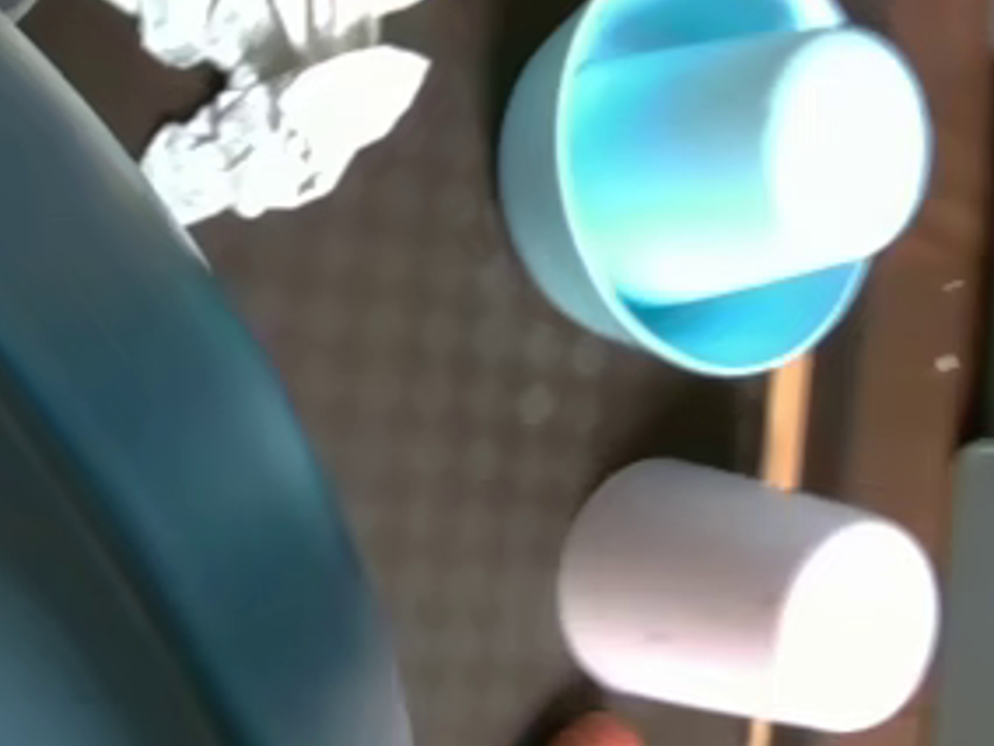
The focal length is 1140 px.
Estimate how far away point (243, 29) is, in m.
0.273
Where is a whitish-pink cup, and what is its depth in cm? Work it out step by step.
Location: (747, 597)
Edges: (565, 558), (931, 639)
Apparent size = sqrt((931 - 565)^2 + (639 - 558)^2) = 375 px
True size: about 10.2 cm
Distance from the camera = focal length * true size / apparent size = 1140 * 10.2 / 375 = 31.0 cm
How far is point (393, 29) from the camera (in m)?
0.313
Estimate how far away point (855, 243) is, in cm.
29.3
